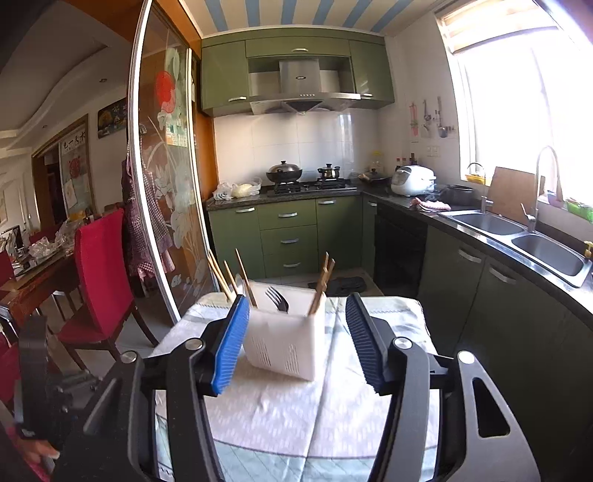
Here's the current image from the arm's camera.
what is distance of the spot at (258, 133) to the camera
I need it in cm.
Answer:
It's roughly 207 cm from the lens.
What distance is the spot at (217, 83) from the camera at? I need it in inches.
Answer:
Maybe 60 in.
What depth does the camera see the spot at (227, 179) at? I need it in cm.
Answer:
Estimated at 219 cm.
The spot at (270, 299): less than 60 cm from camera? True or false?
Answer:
true
